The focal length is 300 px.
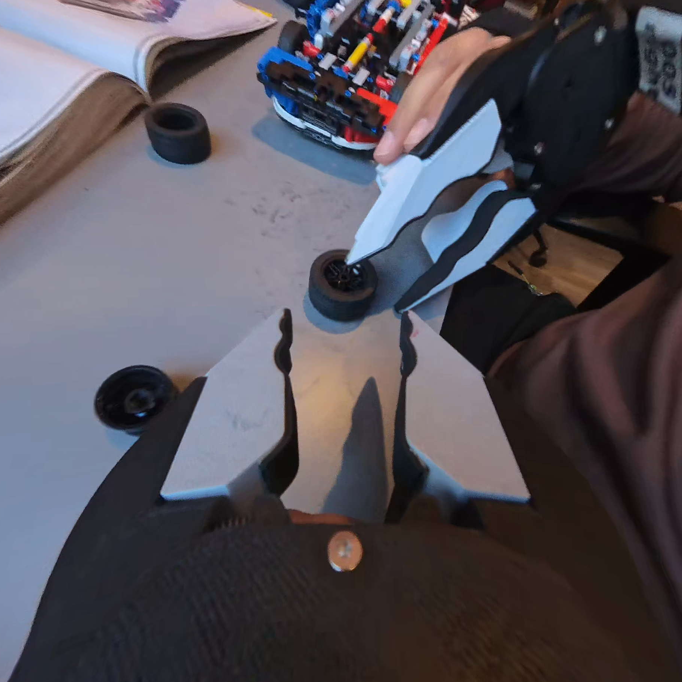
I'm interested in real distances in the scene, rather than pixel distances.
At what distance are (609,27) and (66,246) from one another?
0.997 feet

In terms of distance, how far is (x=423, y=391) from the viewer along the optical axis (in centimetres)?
8.6

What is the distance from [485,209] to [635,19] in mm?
89

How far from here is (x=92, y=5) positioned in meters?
0.263

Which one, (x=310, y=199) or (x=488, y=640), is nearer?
(x=488, y=640)

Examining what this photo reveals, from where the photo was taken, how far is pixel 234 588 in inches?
1.81

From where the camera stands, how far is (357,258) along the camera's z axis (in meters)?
0.173

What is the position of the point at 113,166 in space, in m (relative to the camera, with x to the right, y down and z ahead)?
(-0.168, -0.129, 0.226)

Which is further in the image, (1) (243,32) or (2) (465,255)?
(1) (243,32)

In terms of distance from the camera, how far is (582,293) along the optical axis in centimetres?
129.8

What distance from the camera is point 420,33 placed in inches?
11.39

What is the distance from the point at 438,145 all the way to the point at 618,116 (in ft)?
0.339

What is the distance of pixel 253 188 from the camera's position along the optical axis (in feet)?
0.801

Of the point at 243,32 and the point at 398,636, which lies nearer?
the point at 398,636

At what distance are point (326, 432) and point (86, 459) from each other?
11.4 cm

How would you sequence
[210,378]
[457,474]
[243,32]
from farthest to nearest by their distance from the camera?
[243,32], [210,378], [457,474]

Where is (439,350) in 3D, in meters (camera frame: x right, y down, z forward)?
(0.034, 0.003, 0.102)

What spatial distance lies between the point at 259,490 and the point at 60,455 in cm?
13.5

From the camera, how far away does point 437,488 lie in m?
0.065

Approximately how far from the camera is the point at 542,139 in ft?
0.494

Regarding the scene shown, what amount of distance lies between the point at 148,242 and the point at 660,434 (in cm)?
32.8

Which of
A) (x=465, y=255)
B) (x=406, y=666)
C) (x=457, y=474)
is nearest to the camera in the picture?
(x=406, y=666)

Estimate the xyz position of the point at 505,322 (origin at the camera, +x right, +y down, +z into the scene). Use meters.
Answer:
(0.189, -0.022, 0.340)
